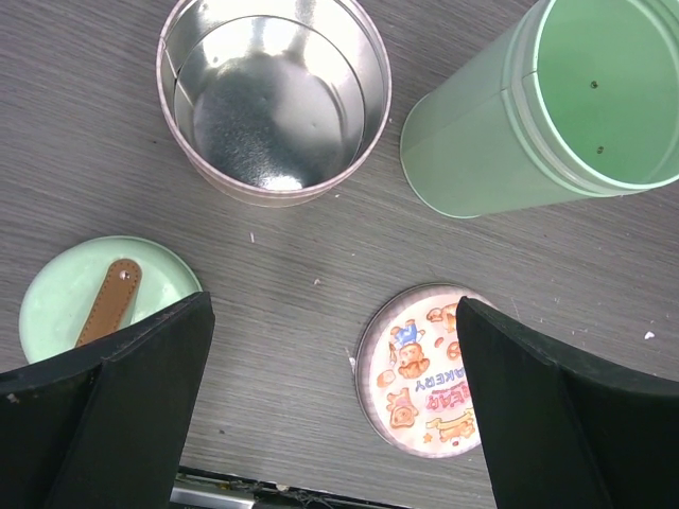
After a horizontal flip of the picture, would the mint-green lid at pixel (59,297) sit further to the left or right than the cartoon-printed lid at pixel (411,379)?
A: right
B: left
A
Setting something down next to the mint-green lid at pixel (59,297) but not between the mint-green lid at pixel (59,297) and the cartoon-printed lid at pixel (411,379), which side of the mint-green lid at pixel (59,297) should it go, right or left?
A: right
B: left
B
